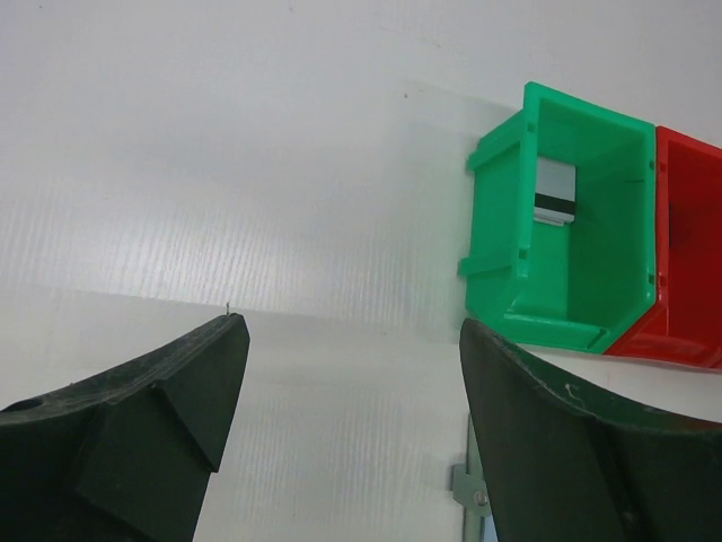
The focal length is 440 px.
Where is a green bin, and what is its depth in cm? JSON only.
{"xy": [562, 285], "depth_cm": 38.2}
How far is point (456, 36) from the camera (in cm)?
39.3
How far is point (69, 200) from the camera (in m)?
0.286
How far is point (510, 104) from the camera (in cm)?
39.8
